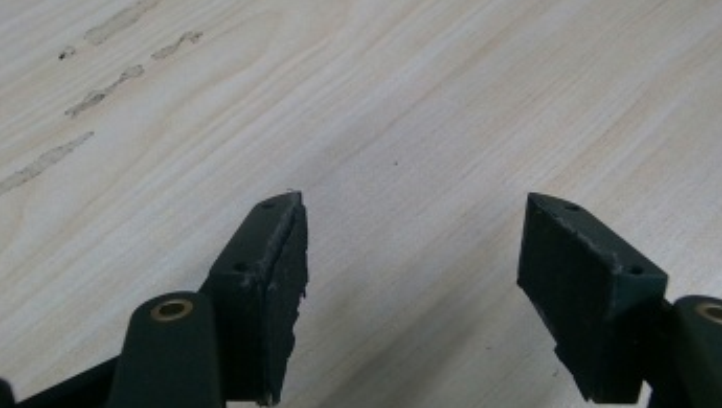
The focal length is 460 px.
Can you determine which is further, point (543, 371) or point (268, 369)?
point (543, 371)

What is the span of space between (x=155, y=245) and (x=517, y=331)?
0.342 ft

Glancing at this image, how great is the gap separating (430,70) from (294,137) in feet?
0.16

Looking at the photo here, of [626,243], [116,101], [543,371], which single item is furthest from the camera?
[116,101]

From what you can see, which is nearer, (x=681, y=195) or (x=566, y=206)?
(x=566, y=206)

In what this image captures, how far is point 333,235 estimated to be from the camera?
131 millimetres

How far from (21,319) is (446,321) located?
0.384 feet

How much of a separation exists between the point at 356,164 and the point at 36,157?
0.10 meters

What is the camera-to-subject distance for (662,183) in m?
0.13

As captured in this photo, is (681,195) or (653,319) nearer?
(653,319)

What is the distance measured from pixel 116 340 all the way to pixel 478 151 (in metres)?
0.12

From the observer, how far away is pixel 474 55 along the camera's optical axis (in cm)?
14.9

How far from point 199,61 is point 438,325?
115mm

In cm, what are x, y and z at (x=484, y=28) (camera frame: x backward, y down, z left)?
(-15.3, -6.0, -4.2)

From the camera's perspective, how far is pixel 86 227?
136 mm

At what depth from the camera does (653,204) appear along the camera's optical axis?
0.423ft

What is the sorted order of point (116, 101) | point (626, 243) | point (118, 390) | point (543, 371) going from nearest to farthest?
point (118, 390)
point (626, 243)
point (543, 371)
point (116, 101)

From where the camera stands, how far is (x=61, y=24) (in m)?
0.16

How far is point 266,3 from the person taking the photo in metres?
0.16

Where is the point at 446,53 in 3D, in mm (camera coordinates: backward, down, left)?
(-150, -50, -29)

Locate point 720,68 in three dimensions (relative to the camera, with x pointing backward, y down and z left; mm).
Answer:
(-143, -44, -117)

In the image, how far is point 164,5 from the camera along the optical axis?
0.16 m

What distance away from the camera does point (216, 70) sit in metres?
0.15
